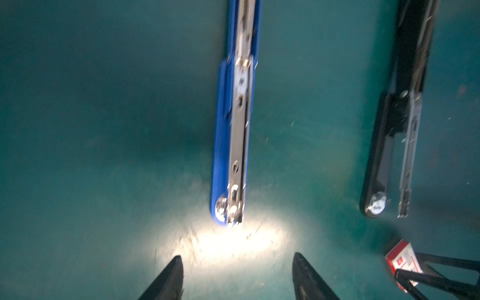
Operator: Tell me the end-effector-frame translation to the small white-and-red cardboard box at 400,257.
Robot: 250 millimeters right, then 142 millimeters down, then 102 millimeters forward.
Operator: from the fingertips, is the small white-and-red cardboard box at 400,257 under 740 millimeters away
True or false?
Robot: True.
